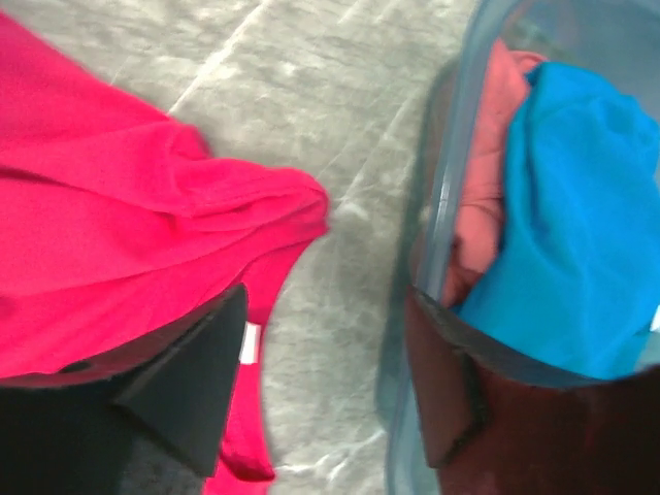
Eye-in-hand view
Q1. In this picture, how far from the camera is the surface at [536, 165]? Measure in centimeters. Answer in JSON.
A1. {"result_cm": 22.1}

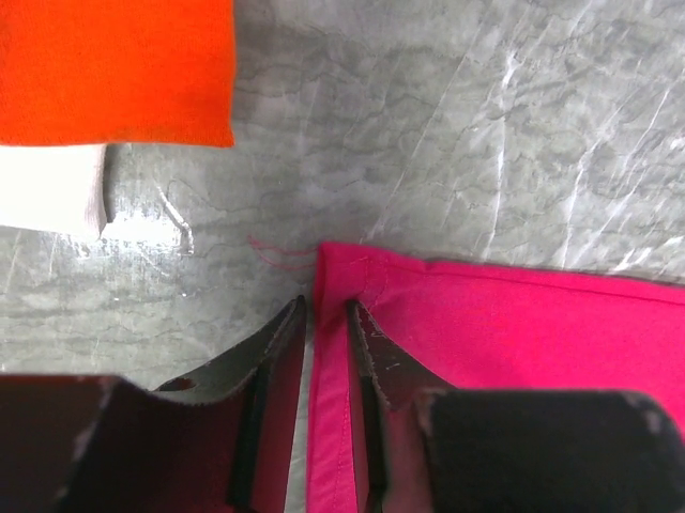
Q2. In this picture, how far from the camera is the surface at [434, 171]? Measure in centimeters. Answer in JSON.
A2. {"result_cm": 14.1}

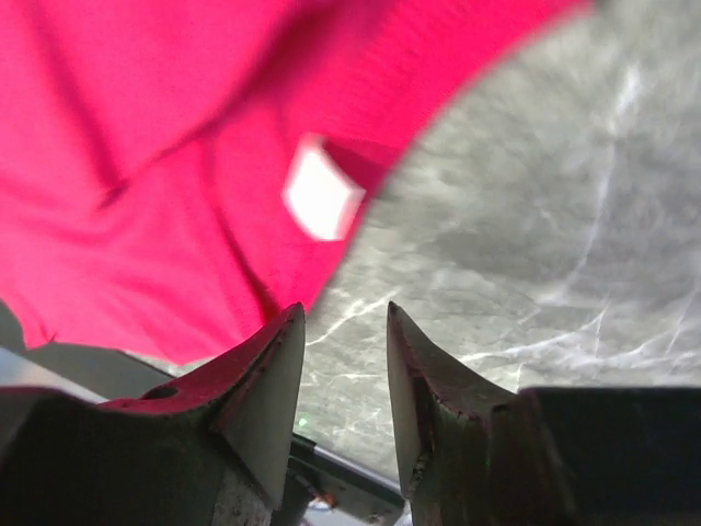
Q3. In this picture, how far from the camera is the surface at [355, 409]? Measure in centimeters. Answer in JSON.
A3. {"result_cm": 26.7}

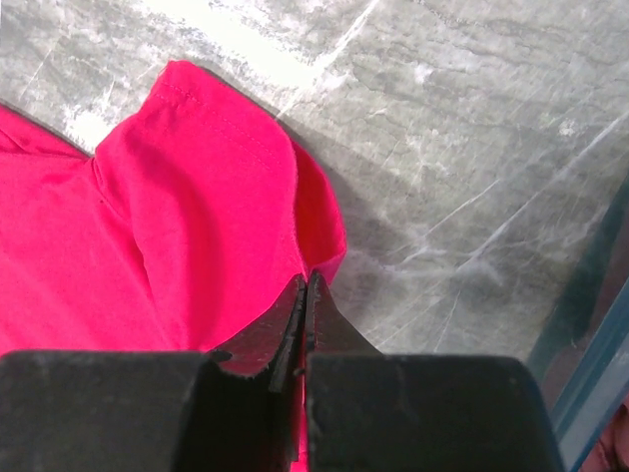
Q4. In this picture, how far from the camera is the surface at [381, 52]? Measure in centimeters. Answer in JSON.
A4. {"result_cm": 17.5}

